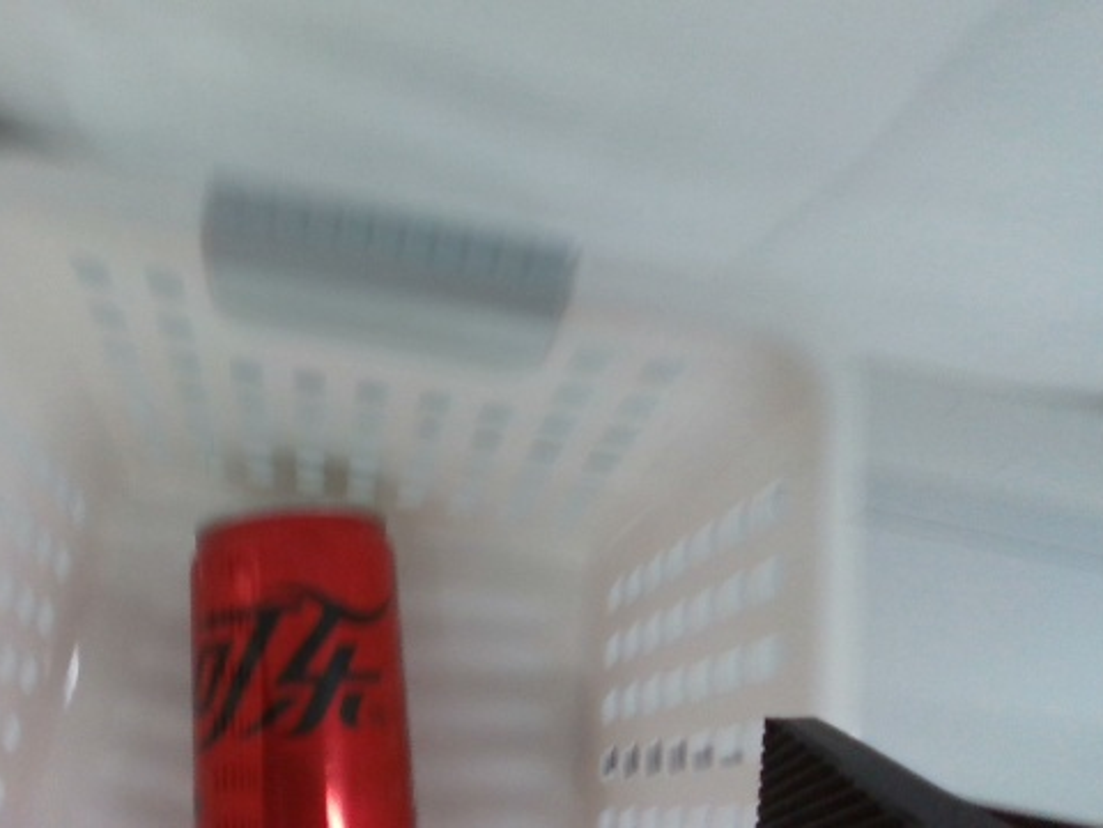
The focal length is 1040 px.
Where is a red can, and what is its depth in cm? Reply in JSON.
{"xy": [295, 668], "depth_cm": 25.8}
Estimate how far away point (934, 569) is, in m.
0.340
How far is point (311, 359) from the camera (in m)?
0.260
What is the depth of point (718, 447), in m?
0.260
